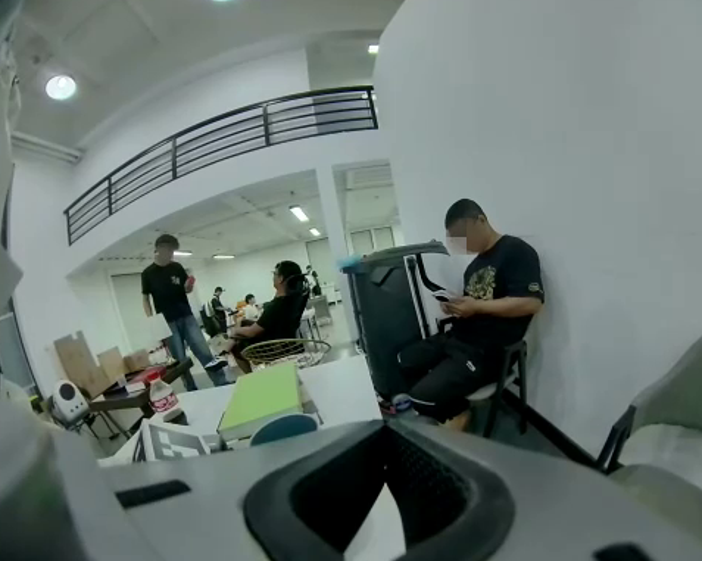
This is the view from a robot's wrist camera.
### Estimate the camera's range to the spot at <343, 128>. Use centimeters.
294.6 centimeters

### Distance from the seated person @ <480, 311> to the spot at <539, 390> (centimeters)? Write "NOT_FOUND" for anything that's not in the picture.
61.4 centimeters

